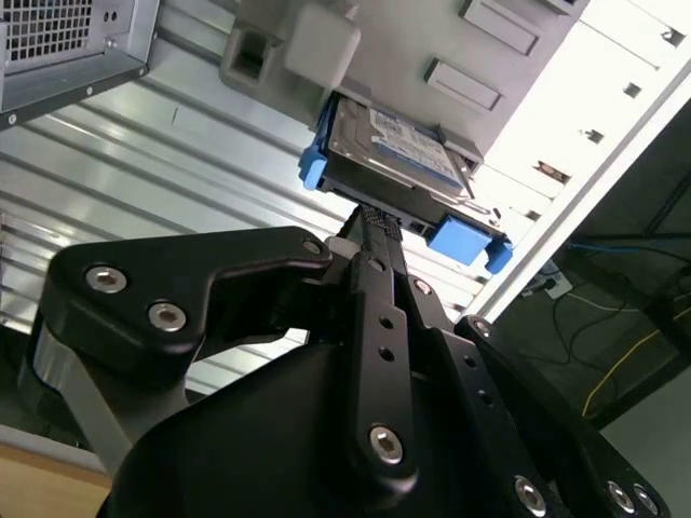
Q: Quick sanity check: the disk seen at (400, 151) more than 10 centimetres out from the camera?
(A) Yes (B) No
A: (A)
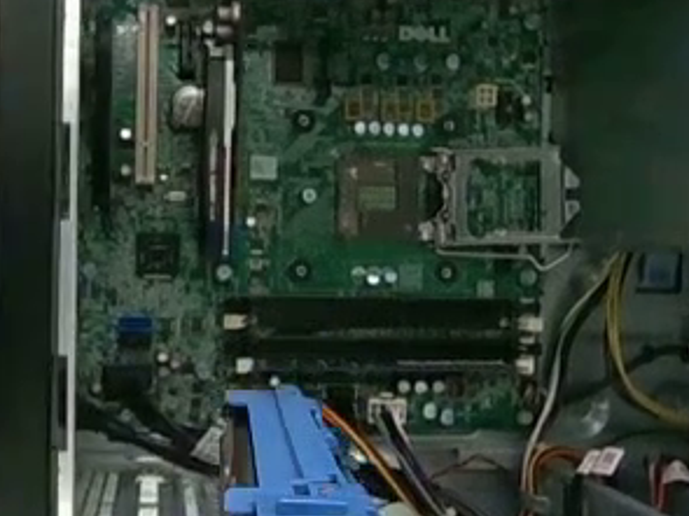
Q: Quick sanity check: pixel (629, 54) more than 30 centimetres out from the camera?
(A) Yes (B) No
A: (A)
